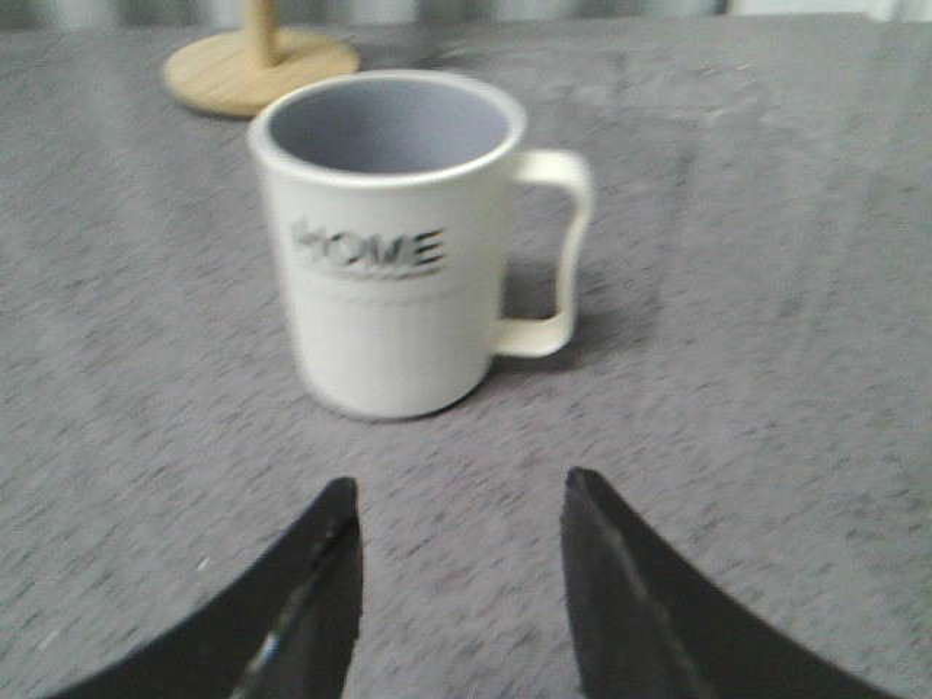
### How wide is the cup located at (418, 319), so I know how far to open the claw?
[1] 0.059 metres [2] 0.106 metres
[2]

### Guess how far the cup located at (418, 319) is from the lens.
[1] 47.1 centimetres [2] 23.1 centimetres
[2]

